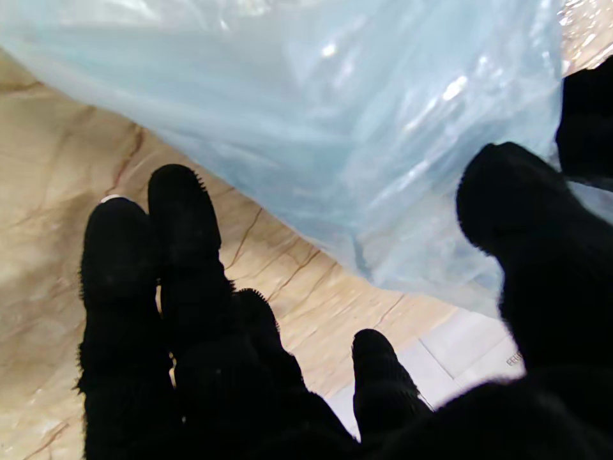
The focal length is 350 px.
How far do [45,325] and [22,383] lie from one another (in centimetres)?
4.1

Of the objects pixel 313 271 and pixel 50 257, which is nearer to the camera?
pixel 50 257

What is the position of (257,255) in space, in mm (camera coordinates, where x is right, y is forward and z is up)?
(-26, 186, -14)

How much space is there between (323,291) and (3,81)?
0.200 meters

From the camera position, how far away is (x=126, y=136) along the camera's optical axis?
11.3 centimetres

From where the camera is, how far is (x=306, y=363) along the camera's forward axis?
0.318 meters

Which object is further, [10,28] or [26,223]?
[26,223]

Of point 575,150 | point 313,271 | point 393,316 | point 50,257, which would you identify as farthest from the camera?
point 393,316

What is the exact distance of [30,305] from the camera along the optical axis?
13.4 cm

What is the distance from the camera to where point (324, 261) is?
22.2cm

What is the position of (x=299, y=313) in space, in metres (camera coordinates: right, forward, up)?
(-0.005, 0.250, -0.060)

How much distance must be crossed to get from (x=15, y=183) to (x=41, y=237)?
0.074 ft

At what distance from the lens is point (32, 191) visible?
0.356ft

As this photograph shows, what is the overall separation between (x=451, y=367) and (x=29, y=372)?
49.9cm

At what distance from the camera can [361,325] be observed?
330mm

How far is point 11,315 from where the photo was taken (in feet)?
0.434

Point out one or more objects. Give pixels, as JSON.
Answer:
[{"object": "film", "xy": [308, 115]}]

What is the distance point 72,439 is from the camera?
20.7cm
